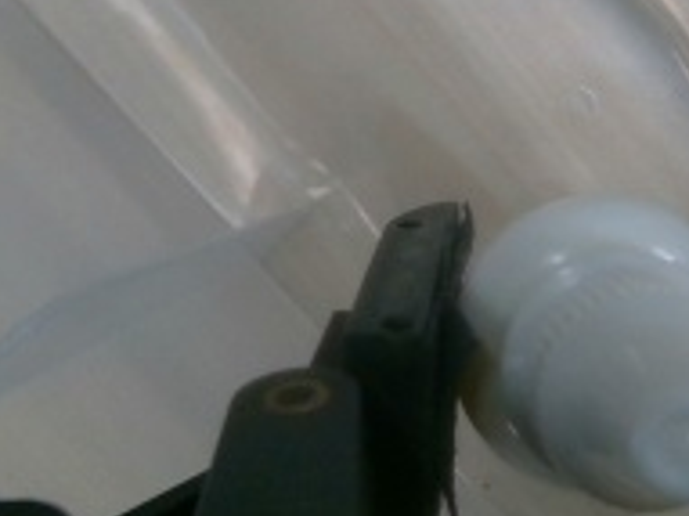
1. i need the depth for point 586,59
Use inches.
5.7 inches
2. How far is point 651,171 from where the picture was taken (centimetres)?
14.6 centimetres
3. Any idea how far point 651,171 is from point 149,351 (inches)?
4.2 inches
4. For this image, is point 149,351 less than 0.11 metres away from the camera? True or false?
false
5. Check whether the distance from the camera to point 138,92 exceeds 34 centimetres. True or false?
false
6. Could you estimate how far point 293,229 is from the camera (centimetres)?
16.2 centimetres
